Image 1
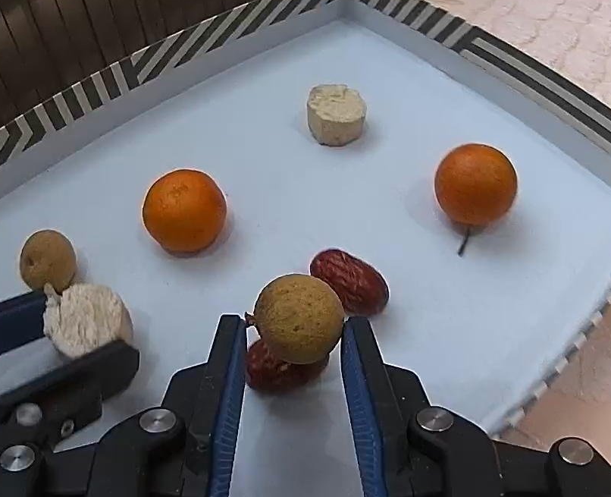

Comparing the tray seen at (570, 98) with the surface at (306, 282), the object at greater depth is the tray seen at (570, 98).
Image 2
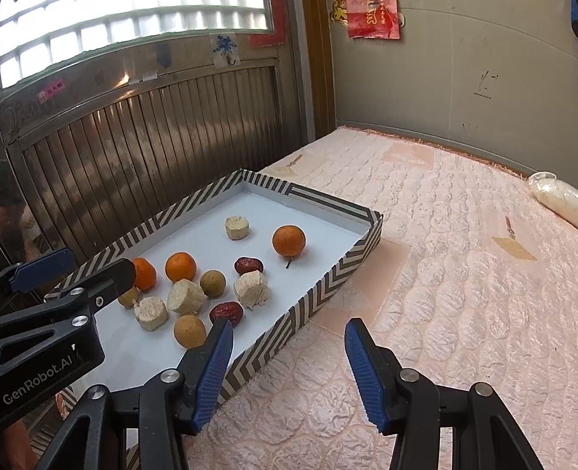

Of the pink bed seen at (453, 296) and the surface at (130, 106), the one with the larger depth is the surface at (130, 106).
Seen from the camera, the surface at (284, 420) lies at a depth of 14.2cm.
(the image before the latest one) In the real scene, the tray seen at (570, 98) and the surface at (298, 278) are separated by 15.9cm, point to point.
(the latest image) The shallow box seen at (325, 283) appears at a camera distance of 20.0cm.
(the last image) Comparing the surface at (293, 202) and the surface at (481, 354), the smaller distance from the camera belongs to the surface at (481, 354).
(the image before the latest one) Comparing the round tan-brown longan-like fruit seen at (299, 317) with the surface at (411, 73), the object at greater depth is the surface at (411, 73).
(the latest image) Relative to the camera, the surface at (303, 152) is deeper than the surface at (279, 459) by 40.5cm.
